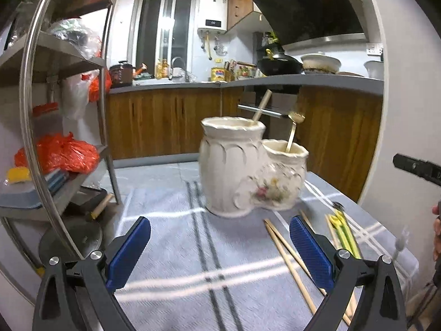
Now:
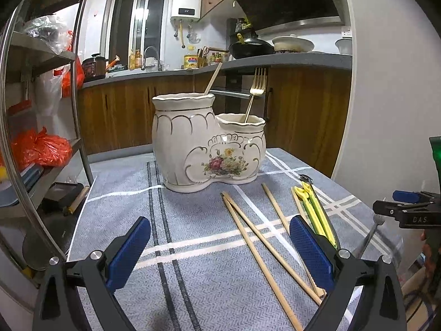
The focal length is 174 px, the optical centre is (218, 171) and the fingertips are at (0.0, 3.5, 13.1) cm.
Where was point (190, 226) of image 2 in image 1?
[237, 253]
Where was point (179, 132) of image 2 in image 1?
[231, 161]
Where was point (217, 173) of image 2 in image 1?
[261, 200]
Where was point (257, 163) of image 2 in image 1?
[298, 192]
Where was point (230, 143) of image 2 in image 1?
[276, 172]
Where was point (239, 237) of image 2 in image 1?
[283, 264]
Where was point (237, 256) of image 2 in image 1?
[282, 283]
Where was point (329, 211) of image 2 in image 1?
[358, 238]
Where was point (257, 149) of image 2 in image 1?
[300, 179]
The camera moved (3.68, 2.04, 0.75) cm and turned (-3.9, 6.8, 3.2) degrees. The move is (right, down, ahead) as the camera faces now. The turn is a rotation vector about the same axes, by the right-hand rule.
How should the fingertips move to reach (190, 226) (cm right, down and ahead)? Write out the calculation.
Same point in image 1: (237, 253)
Lens distortion: too large to triangulate
Estimated depth ~ 19.0 cm
Right of the camera ~ -3.2 cm
Down from the camera ~ 6.3 cm
From the fingertips = (right, down, depth) - fingertips = (-3.2, 6.3, 19.0) - (0.0, 3.5, 13.1) = (-3.2, 2.8, 5.9) cm
Between the fingers? no
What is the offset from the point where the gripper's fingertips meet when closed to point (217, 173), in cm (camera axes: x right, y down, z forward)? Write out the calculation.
Same point in image 1: (261, 200)
Lens distortion: small
With the camera's turn undone = (261, 200) rotated by (3.9, -6.8, -3.2) degrees = (241, 186)
Disparity in x = 241 - 217 = 24 px
Pixels from centre = 241 - 218 = 23 px
Depth = (focal length * move right - pixels from centre * move ahead) / disparity = (174 * 3.68 - 23 * 0.75) / 24 = (640.32 - 17.25) / 24 = 623.07 / 24 = 26.0 cm
Right of the camera = (x - centre x) * depth / focal length = (217 - 218) * 26.0 / 174 = -0.1 cm
Down from the camera = (y - centre y) * depth / focal length = (173 - 171) * 26.0 / 174 = 0.3 cm
From the fingertips = (right, down, depth) - fingertips = (-0.1, 0.3, 26.0) - (0.0, 3.5, 13.1) = (-0.1, -3.2, 12.9) cm
Between the fingers? no
